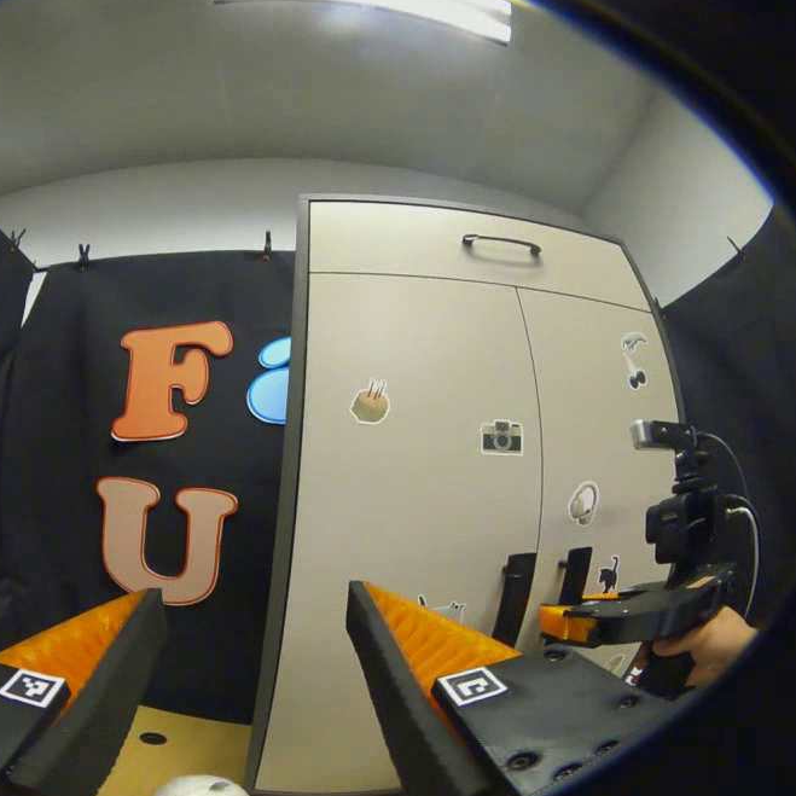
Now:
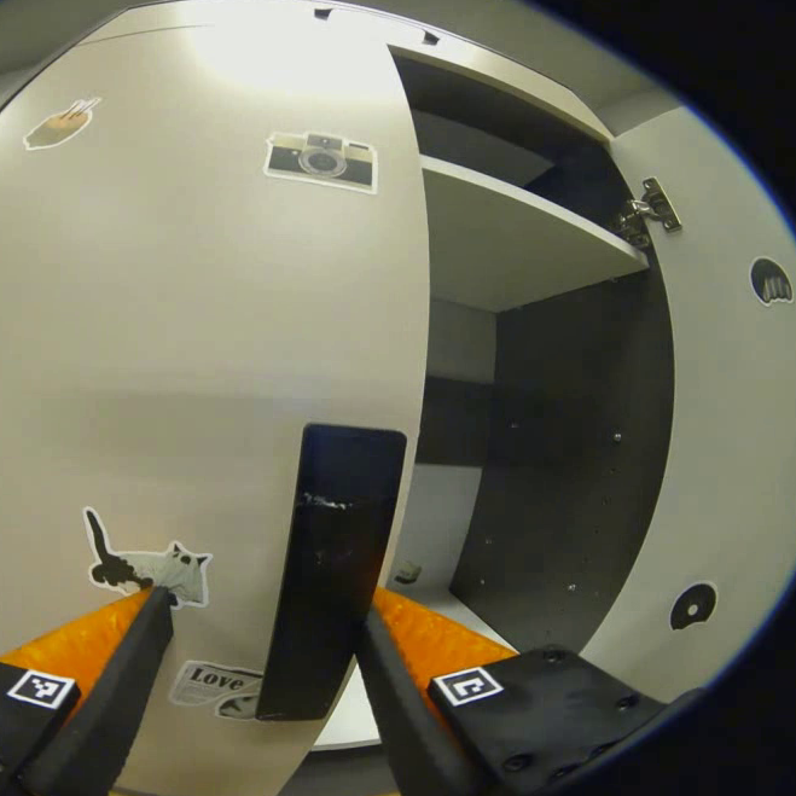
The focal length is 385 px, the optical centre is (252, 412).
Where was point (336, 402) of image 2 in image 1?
[510, 542]
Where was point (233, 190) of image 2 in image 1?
[474, 461]
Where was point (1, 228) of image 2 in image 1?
[370, 474]
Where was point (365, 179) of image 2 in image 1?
[520, 446]
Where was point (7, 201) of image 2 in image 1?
[367, 457]
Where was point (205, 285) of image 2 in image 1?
[469, 505]
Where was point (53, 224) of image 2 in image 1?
[401, 476]
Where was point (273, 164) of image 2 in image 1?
[487, 445]
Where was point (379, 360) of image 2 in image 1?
[524, 525]
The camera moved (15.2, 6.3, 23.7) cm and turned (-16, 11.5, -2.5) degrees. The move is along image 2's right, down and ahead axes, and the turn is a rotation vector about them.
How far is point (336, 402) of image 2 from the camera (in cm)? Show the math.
In image 1: (510, 542)
Lens distortion: too large to triangulate
Estimated depth: about 13.5 cm
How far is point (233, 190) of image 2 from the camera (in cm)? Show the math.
In image 1: (474, 461)
Lens distortion: too large to triangulate
Estimated depth: about 13.0 cm
